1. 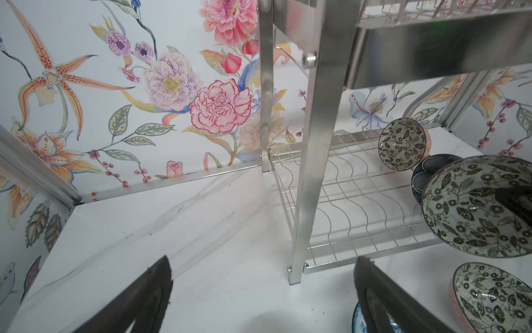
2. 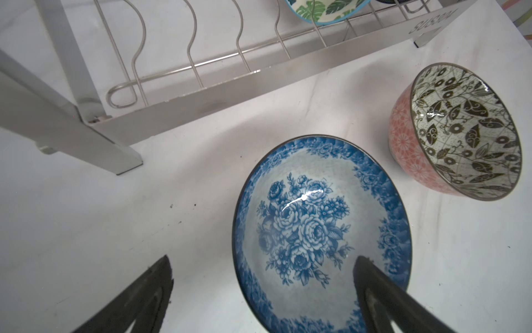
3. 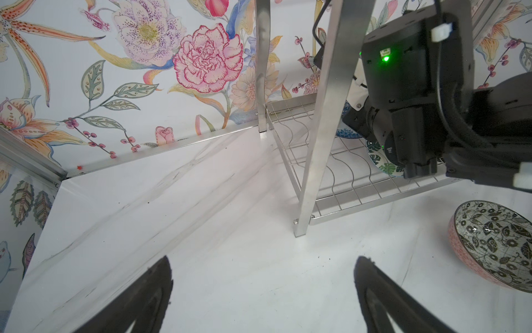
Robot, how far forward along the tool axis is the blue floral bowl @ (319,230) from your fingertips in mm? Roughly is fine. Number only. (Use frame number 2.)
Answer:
57
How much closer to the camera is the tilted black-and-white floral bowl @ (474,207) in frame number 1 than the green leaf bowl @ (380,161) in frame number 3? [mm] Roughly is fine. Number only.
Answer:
131
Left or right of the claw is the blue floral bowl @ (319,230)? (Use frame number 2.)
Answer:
right
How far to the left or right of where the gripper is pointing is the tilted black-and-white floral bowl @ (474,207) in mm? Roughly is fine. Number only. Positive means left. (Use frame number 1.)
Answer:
-287
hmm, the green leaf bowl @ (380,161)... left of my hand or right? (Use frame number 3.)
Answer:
right
